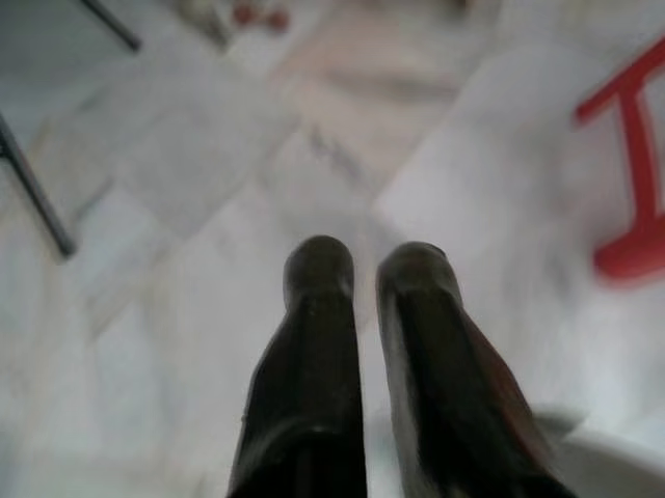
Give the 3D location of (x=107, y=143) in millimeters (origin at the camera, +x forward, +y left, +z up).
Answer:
(804, 440, 202)

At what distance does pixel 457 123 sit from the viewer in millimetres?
787

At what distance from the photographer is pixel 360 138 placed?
2.541 ft

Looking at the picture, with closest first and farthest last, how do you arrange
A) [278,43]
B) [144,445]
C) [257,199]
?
[144,445] < [257,199] < [278,43]

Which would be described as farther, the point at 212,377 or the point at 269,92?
the point at 269,92

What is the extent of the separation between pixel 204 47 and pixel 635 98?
77.1 centimetres

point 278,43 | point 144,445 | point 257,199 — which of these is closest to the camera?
point 144,445

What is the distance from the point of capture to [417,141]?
30.45 inches

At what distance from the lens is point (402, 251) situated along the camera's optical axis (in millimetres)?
89

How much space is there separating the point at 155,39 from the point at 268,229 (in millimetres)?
485

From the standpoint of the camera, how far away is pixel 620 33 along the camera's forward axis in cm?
83.1

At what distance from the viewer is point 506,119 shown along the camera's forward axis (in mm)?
794

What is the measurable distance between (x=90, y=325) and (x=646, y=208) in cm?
86.2

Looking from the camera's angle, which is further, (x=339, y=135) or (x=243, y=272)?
(x=339, y=135)

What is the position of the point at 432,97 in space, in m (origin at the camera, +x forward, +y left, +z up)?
(0.799, -0.182, 0.289)

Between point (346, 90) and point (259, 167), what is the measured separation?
0.737 feet

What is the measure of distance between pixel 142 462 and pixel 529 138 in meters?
0.85

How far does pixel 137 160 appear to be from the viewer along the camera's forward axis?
79.3 cm

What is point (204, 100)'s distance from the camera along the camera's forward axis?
81.5 cm

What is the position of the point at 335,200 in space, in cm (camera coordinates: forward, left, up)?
(73.3, 0.3, 8.4)

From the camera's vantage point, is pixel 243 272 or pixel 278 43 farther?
pixel 278 43

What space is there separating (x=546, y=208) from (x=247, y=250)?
0.53m

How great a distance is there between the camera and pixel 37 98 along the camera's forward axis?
2.731ft
